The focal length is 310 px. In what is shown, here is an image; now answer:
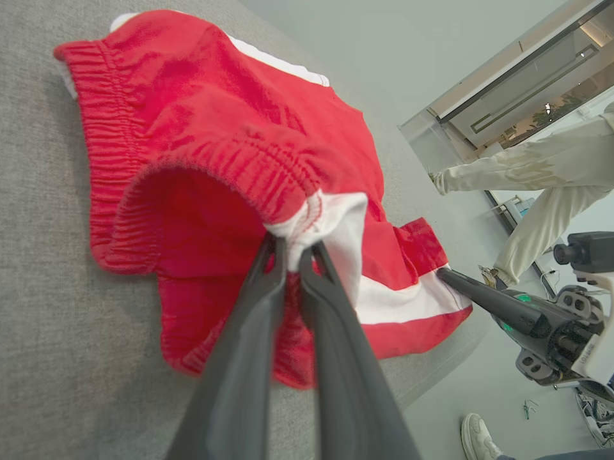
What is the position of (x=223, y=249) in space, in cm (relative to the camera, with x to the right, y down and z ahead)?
(-3.6, 0.8, 13.1)

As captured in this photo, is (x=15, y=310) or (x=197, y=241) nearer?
(x=15, y=310)

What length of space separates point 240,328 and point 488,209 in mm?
3593

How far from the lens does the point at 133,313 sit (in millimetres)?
113

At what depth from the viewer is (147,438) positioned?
0.108m

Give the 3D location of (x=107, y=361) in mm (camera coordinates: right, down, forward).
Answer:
(-69, 46, 103)

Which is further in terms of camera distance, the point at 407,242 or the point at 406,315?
the point at 407,242

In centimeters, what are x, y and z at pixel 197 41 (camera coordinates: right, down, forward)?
(-6.0, -10.5, 16.4)

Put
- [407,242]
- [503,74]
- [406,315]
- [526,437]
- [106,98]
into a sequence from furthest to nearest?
[503,74], [526,437], [407,242], [406,315], [106,98]

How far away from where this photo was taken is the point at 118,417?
10.2 centimetres

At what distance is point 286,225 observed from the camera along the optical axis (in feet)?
0.289

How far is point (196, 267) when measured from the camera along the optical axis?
0.424 feet

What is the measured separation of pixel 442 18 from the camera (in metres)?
0.852

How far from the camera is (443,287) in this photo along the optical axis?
27.7 centimetres

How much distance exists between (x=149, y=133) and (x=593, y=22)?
5.077m

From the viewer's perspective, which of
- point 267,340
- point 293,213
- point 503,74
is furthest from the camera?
point 503,74

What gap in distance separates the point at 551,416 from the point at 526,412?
1.524 feet

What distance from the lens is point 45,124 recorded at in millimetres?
111

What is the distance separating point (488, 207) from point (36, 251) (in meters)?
3.655

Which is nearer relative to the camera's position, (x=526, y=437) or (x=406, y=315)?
(x=406, y=315)

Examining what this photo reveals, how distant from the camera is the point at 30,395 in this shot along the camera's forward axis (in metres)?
0.084

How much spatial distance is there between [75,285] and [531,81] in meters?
4.974

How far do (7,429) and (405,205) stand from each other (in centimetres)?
39.7
